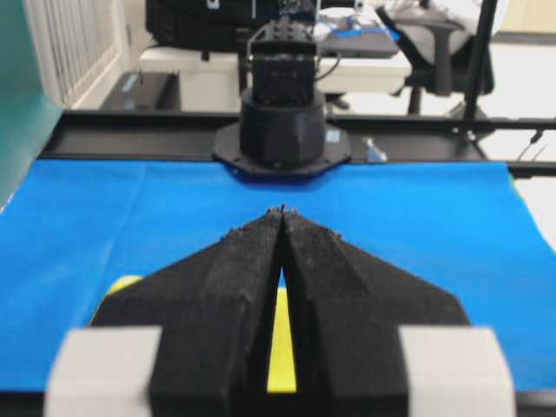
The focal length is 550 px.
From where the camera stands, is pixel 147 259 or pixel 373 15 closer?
pixel 147 259

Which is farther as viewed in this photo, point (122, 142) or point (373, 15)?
point (373, 15)

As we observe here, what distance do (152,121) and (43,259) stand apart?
1.266ft

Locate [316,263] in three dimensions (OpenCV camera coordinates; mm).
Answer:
(9, 11, 101)

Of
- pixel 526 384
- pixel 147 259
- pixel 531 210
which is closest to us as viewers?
pixel 526 384

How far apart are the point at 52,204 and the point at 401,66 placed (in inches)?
38.57

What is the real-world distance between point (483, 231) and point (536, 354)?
0.197m

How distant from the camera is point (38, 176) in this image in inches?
30.60

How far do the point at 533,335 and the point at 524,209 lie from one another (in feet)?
0.769

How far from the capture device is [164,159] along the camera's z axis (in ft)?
2.698

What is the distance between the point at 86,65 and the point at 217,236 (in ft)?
2.954

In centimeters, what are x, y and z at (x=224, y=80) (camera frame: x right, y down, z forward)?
(-12.0, -34.4, 152.4)

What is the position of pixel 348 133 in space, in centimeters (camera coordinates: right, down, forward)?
(13.4, -11.9, 91.8)

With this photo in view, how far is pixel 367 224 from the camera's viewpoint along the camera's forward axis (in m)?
0.680

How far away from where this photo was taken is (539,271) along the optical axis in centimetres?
60.3

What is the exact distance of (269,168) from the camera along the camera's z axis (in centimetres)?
76.8

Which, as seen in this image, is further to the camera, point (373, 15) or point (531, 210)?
point (373, 15)

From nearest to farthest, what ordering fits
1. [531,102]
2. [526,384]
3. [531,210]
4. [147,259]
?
[526,384] < [147,259] < [531,210] < [531,102]

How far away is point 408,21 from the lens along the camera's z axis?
1.790 meters

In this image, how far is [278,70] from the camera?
74.9 cm

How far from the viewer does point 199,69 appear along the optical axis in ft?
4.935

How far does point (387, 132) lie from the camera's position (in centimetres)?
92.7

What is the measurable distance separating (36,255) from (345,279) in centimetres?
59.7
